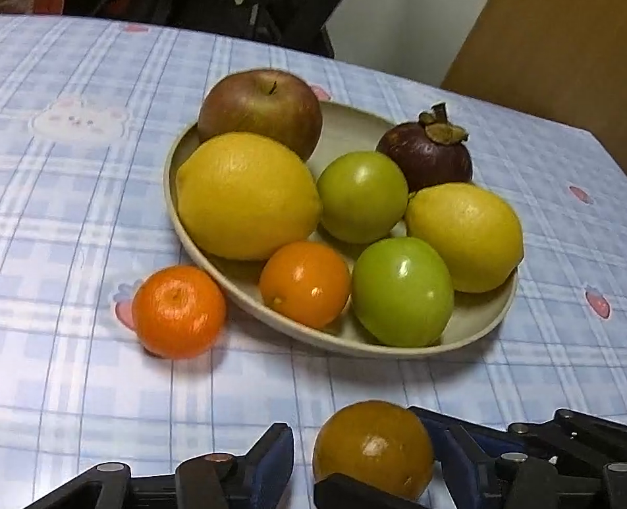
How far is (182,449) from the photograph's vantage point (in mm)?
160

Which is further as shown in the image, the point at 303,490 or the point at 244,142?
the point at 244,142

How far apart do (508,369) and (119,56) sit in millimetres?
345

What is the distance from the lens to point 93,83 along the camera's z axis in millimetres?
301

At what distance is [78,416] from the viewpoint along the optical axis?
0.156 meters

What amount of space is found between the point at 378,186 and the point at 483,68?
469mm

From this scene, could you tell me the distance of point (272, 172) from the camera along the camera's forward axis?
19.4 centimetres

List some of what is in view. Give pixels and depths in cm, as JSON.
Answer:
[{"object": "beige plate", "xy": [480, 328], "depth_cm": 21.7}, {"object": "dull orange", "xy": [372, 447], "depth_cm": 13.5}]

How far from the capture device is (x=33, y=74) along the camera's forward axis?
0.292m

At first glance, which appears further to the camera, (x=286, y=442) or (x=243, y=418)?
(x=243, y=418)

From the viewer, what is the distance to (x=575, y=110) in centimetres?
57.5

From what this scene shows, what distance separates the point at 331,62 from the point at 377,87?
0.051 m

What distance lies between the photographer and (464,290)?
0.756 ft

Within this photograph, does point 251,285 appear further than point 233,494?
Yes

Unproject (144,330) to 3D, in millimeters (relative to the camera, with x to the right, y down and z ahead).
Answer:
(-62, 26, 170)

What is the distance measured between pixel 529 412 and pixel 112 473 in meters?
0.200

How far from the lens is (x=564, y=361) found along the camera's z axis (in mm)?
251

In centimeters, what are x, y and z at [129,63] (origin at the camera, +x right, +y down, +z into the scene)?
(-14.0, -14.6, 33.2)
